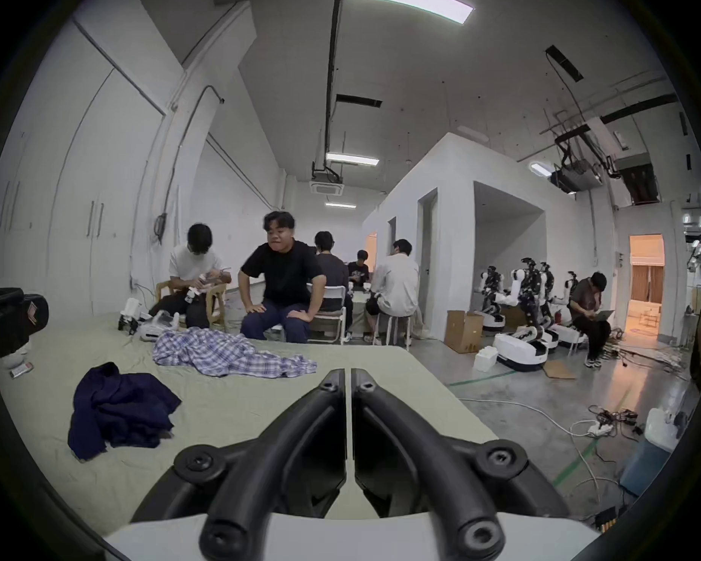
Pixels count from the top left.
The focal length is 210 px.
Let me know whether the surface at 492,127 is farther from the camera than 2.4 meters. Reply YES or NO.

YES.

Is the surface at 180,187 less than 3.5 meters from the camera? Reply YES or NO.

YES.

Distance of the surface at 309,285 relative to the surface at 492,127? Tell me briefly.

About 6.77 meters, straight-line.

Distance to the surface at 347,141 exceeds distance to the surface at 309,285 by how much? Tell me briefly.

It's 4.79 meters deeper.

